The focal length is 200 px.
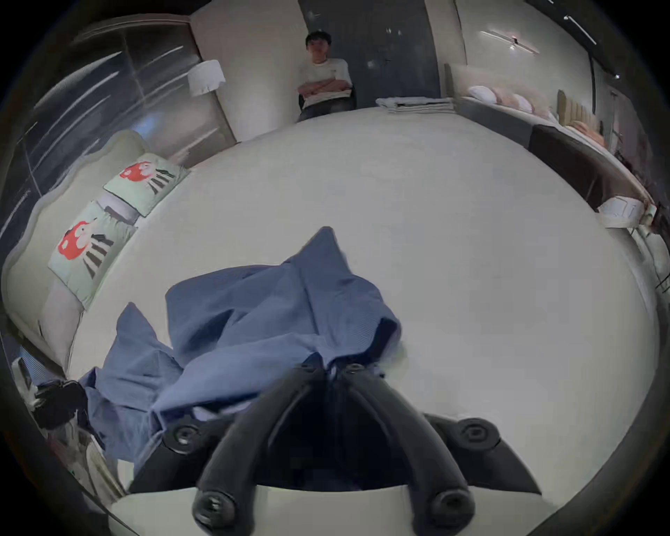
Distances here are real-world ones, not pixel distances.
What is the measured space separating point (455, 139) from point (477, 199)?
0.279 metres

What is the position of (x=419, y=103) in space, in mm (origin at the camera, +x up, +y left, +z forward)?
(653, -332, 556)

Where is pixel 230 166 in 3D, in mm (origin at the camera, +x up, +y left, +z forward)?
(356, 363, 570)

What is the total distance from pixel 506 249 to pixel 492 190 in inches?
4.64

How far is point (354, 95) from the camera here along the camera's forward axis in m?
1.168

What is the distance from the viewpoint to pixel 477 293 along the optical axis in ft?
0.426

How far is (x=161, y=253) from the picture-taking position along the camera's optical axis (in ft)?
1.014

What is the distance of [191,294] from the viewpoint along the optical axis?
18.1 centimetres

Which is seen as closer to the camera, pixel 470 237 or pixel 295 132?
pixel 470 237

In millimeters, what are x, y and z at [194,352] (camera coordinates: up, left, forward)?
(-76, 128, 141)

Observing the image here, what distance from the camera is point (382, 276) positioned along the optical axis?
0.527 feet

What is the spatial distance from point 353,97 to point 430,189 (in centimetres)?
155.0

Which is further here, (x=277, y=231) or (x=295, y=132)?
(x=295, y=132)

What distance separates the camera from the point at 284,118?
1936 millimetres

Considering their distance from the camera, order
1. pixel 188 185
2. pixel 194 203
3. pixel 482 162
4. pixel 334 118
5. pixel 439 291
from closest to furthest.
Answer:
1. pixel 439 291
2. pixel 482 162
3. pixel 194 203
4. pixel 188 185
5. pixel 334 118

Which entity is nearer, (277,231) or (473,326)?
(473,326)

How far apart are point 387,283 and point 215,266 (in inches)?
8.11

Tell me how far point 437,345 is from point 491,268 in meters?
0.089

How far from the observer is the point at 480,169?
0.242m

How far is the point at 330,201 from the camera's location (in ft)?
0.821

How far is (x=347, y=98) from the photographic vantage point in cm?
110.3

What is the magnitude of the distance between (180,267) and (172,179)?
961 mm

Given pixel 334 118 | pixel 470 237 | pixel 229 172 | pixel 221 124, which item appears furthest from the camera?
pixel 221 124
